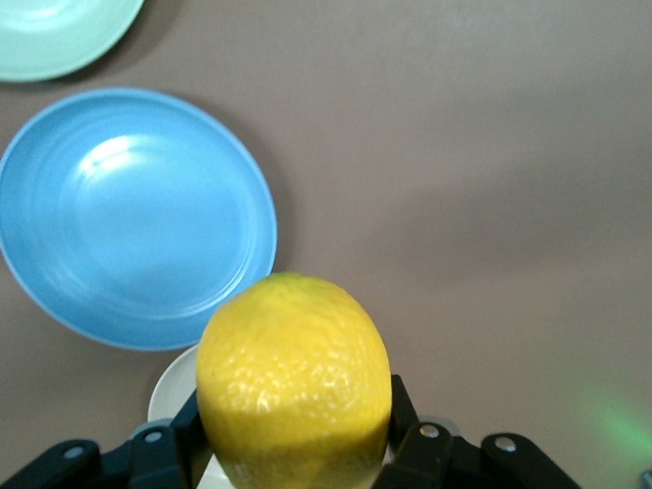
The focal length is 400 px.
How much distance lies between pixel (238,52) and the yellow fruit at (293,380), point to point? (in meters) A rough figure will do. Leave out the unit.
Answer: 0.25
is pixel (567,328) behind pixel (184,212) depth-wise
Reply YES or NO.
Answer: YES
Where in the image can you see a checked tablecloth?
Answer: no checked tablecloth in view
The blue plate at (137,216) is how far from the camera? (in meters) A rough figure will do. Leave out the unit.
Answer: 0.32
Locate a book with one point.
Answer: not in the image
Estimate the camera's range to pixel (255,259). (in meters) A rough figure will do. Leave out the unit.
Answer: 0.32
